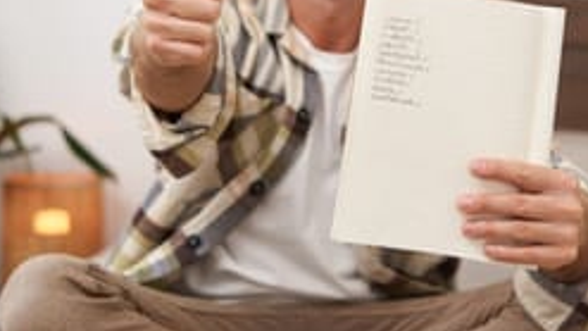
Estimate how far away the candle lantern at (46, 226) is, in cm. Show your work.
Endpoints: (5, 176), (4, 280)
True size ≈ 18.7 cm
Apparent size = √((5 − 4)² + (280 − 176)²) = 104 px
Focal length ≈ 1640 px
Depth = focal length × true size ÷ apparent size = 1640 × 18.7 ÷ 104 = 294.9 cm
